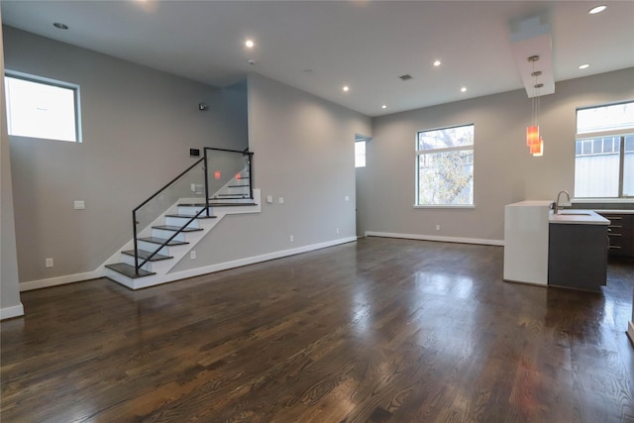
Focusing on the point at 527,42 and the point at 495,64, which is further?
the point at 495,64

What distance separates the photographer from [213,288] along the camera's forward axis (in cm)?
390

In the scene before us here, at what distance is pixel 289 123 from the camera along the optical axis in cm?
605

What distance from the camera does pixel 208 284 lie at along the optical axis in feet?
13.4

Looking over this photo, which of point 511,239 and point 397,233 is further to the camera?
point 397,233

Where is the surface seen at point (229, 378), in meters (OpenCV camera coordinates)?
(-0.57, 1.10, 1.93)

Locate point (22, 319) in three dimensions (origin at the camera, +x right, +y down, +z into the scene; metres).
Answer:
(-2.98, 1.09, 2.97)

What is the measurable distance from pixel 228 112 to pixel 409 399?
6.09 m

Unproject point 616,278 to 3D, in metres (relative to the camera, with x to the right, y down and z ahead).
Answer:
(4.08, 0.92, 4.01)

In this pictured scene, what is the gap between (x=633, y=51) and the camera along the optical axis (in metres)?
4.69

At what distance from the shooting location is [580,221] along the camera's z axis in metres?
3.52

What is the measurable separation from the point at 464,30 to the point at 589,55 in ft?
8.60

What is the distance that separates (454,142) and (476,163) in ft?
2.62

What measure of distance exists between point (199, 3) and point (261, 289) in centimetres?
346

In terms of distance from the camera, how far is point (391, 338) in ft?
7.98

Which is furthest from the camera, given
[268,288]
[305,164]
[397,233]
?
[397,233]

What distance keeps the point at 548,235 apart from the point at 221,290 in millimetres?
4215

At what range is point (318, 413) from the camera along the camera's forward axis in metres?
1.60

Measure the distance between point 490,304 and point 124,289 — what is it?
4.51m

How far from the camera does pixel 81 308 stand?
10.7 feet

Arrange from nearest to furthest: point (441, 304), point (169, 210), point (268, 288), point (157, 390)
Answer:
1. point (157, 390)
2. point (441, 304)
3. point (268, 288)
4. point (169, 210)

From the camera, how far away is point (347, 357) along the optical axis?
7.09ft
